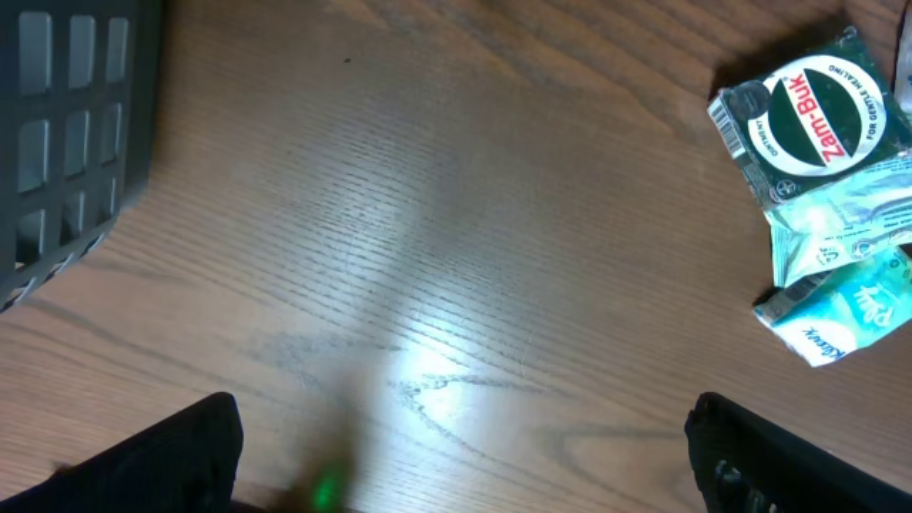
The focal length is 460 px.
the Zam-Buk sachet @ 812,128 horizontal side vs hand:
right
fingertips to the Zam-Buk sachet @ 812,128 along approach axis (centimeters):
14.8
L/R offset to the teal packet @ 848,308 (centimeters; use signs: + is right):
21.6
